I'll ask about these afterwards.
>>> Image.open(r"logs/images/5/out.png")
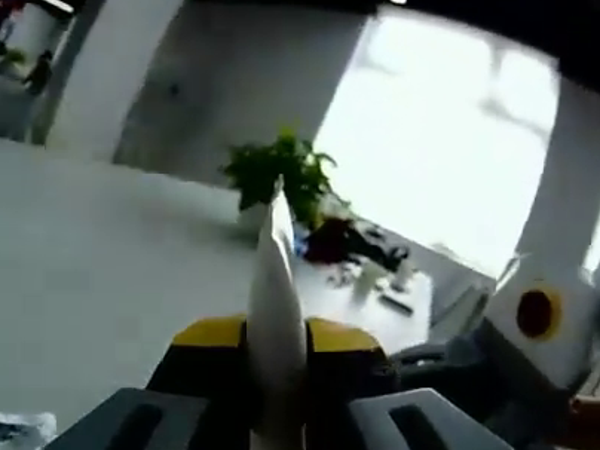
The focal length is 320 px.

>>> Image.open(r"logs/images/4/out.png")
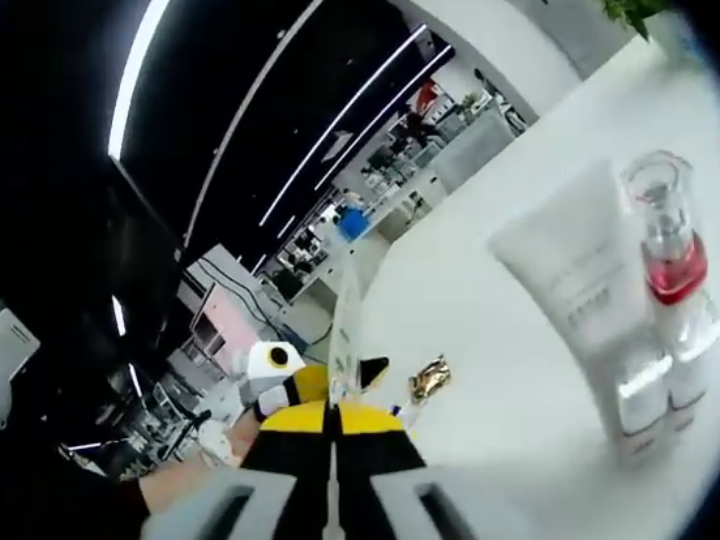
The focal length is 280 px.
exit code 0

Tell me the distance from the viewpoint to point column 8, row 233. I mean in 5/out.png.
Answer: 1.1 ft.
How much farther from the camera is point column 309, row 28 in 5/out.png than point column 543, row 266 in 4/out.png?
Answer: 6.5 ft.
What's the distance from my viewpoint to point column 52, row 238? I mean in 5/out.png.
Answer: 1.3 ft.
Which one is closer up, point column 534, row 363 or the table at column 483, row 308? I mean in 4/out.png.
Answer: Point column 534, row 363.
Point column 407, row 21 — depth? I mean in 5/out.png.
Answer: 6.7 ft.
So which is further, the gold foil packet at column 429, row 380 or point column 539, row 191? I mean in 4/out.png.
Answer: Point column 539, row 191.
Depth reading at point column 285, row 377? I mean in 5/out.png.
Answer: 0.3 ft.
